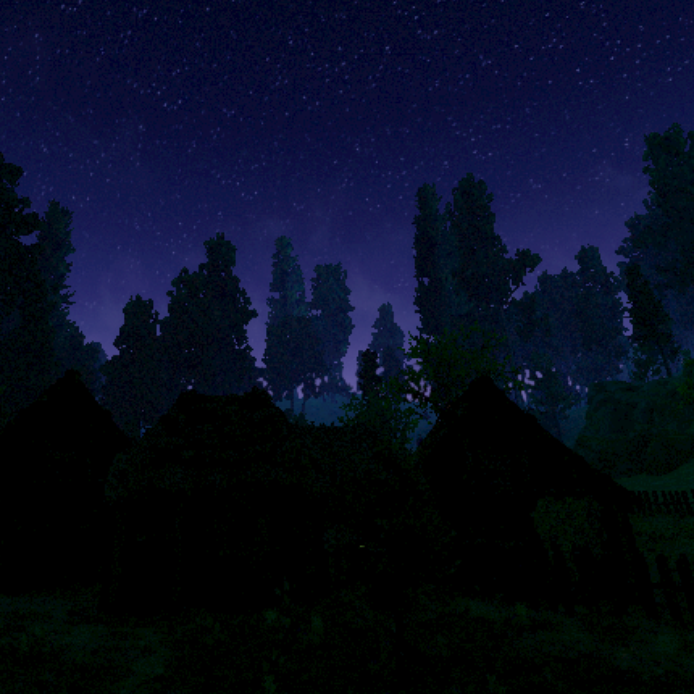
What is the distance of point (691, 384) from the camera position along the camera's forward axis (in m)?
45.5

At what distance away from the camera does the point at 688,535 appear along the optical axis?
29.9 m

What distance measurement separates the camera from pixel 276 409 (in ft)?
65.9

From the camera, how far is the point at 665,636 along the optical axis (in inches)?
447

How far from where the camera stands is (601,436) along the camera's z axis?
2840 inches

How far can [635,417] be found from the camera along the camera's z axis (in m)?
71.5

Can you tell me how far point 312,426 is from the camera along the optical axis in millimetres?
49402

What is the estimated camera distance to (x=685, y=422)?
6530 cm

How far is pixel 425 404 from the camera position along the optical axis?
50870mm
